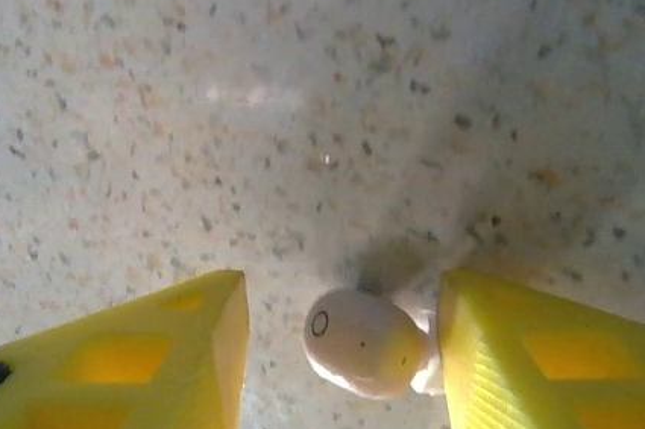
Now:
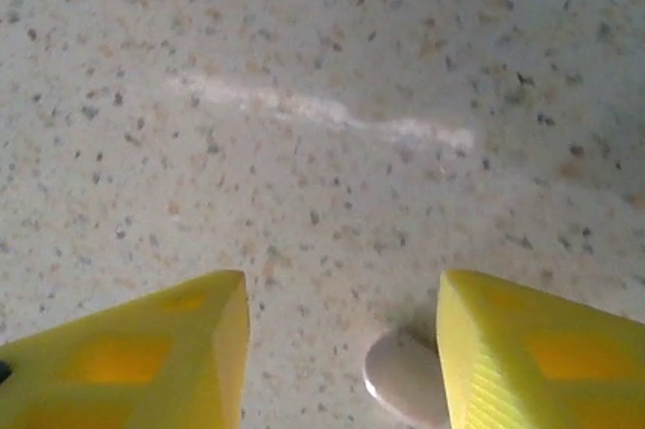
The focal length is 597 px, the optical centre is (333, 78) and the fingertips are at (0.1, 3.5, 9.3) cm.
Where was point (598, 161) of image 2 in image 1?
[491, 132]
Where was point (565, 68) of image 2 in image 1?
[428, 22]
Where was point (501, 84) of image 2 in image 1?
[361, 49]
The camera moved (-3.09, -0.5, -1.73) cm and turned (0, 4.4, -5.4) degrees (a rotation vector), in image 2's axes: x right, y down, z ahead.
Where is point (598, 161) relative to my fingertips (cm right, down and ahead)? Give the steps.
In image 1: (491, 132)
Lens distortion: small
Without the rotation = (491, 132) rotated by (0, -4.4, 5.4) degrees = (437, 143)
Parallax in x = 437 - 598 = -161 px
Pixels from centre = 437 - 333 = 104 px
Depth = (focal length * move right - pixels from centre * move ahead) / parallax = (597 * (-3.09) - 104 * (-1.73)) / (-161) = (-1844.73 - (-179.92)) / (-161) = -1664.81 / (-161) = 10.3 cm
Right of the camera = (x - centre x) * depth / focal length = (598 - 333) * 10.3 / 597 = 4.6 cm
Down from the camera = (y - centre y) * depth / focal length = (161 - 78) * 10.3 / 597 = 1.4 cm
From the fingertips = (right, down, depth) - fingertips = (4.6, 1.4, 10.3) - (0.1, 3.5, 9.3) = (4.5, -2.1, 1.0) cm
Would the fingertips close on that exact spot? no
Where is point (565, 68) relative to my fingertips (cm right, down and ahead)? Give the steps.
In image 1: (428, 22)
Lens distortion: small
Without the rotation = (428, 22) rotated by (0, -4.4, 5.4) degrees = (386, 29)
Parallax in x = 386 - 565 = -179 px
Pixels from centre = 386 - 333 = 53 px
Depth = (focal length * move right - pixels from centre * move ahead) / parallax = (597 * (-3.09) - 53 * (-1.73)) / (-179) = (-1844.73 - (-91.69)) / (-179) = -1753.04 / (-179) = 9.8 cm
Right of the camera = (x - centre x) * depth / focal length = (565 - 333) * 9.8 / 597 = 3.8 cm
Down from the camera = (y - centre y) * depth / focal length = (68 - 78) * 9.8 / 597 = -0.2 cm
From the fingertips = (right, down, depth) - fingertips = (3.8, -0.2, 9.8) - (0.1, 3.5, 9.3) = (3.7, -3.7, 0.5) cm
Would the fingertips close on that exact spot? no
